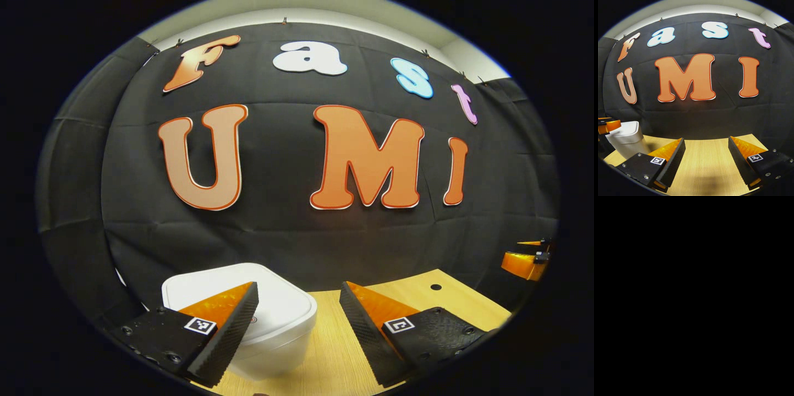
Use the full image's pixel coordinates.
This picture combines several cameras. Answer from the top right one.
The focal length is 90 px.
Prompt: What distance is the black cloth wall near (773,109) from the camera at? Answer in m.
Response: 0.549 metres

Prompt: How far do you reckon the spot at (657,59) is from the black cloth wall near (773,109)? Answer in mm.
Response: 1025 millimetres

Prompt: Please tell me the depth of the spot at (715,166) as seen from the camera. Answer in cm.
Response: 35.7 centimetres

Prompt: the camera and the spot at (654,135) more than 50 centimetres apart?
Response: yes

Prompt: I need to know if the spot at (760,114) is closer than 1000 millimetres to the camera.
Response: yes

